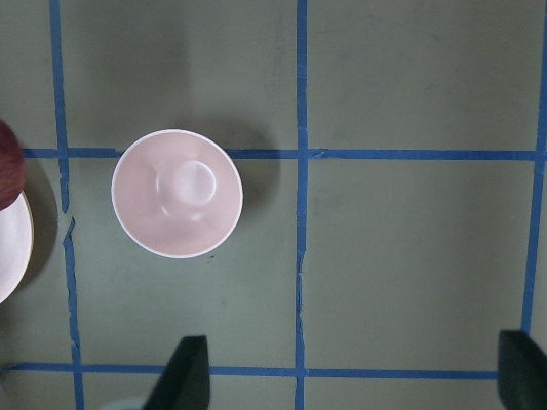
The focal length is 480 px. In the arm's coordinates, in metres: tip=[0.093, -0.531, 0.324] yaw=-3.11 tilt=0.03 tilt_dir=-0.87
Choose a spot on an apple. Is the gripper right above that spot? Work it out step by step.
Apple: pixel (3, 158)
Spot straight below the gripper: (335, 203)
Gap right in the picture ≈ -0.238 m
Gap up in the picture ≈ 0.059 m
Picture right, in the arm's axes = (cos(yaw), sin(yaw)) = (cos(-3.11), sin(-3.11)) = (-1.000, -0.032)
Picture up, in the arm's axes = (-sin(yaw), cos(yaw)) = (0.032, -1.000)
Move = gap right × picture right + gap up × picture up = -0.238 × (-1.000, -0.032) + 0.059 × (0.032, -1.000) = (0.240, -0.051) m
Goal = tip + move = (0.093, -0.531) + (0.240, -0.051) = (0.333, -0.582) m
Length of the move = √(0.240² + (-0.051)²) = 0.245 m
Lined up (within 0.02 m)? 0.245 ≥ 0.02, so no
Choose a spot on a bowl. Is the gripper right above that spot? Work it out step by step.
Bowl: pixel (177, 186)
Spot straight below the gripper: (335, 203)
Gap right in the picture ≈ -0.162 m
Gap up in the picture ≈ 0.021 m
Picture right, in the arm's axes = (cos(yaw), sin(yaw)) = (cos(-3.11), sin(-3.11)) = (-1.000, -0.032)
Picture up, in the arm's axes = (-sin(yaw), cos(yaw)) = (0.032, -1.000)
Move = gap right × picture right + gap up × picture up = -0.162 × (-1.000, -0.032) + 0.021 × (0.032, -1.000) = (0.163, -0.016) m
Goal = tip + move = (0.093, -0.531) + (0.163, -0.016) = (0.256, -0.547) m
Length of the move = √(0.163² + (-0.016)²) = 0.164 m
Lined up (within 0.02 m)? 0.164 ≥ 0.02, so no
